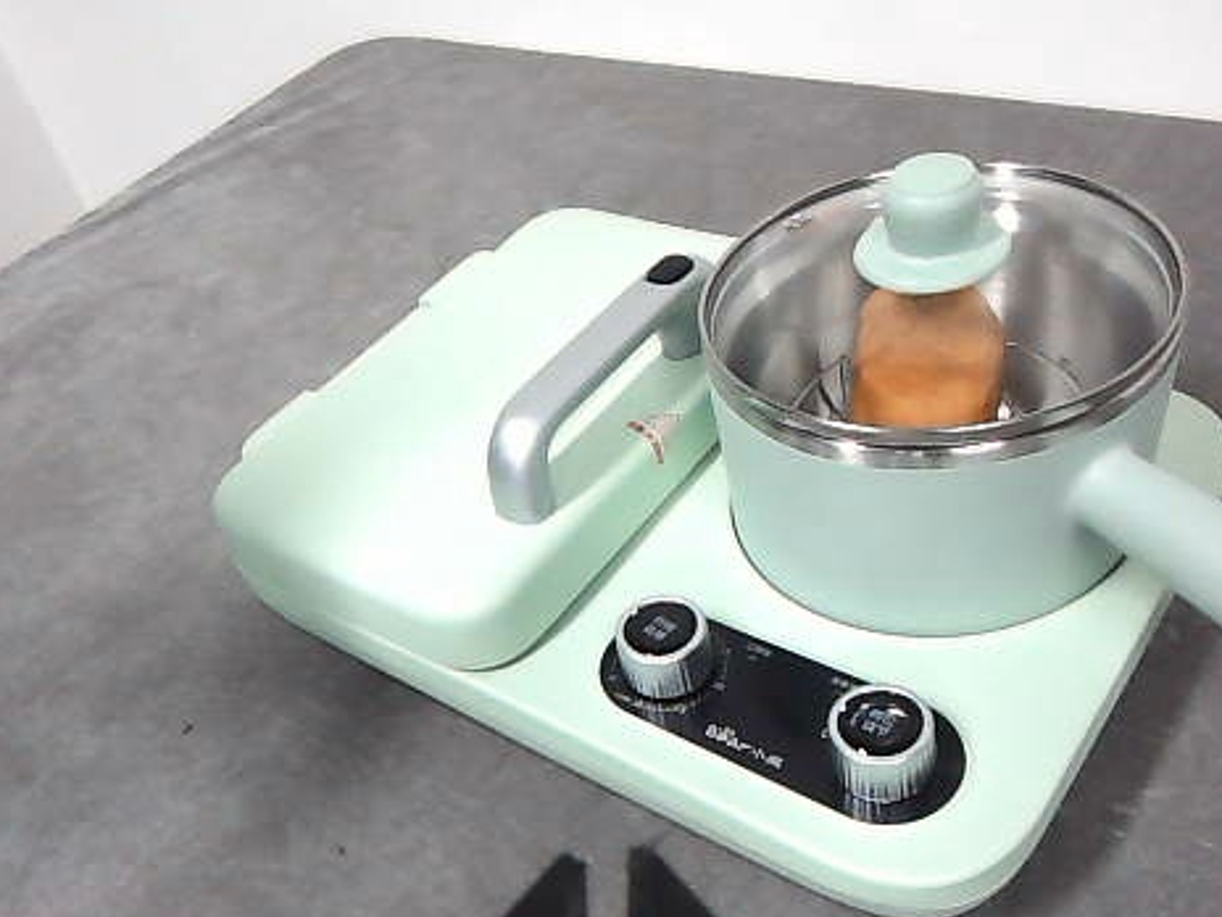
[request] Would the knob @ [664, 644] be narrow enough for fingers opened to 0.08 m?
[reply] yes
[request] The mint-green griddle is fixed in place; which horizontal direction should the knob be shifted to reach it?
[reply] left
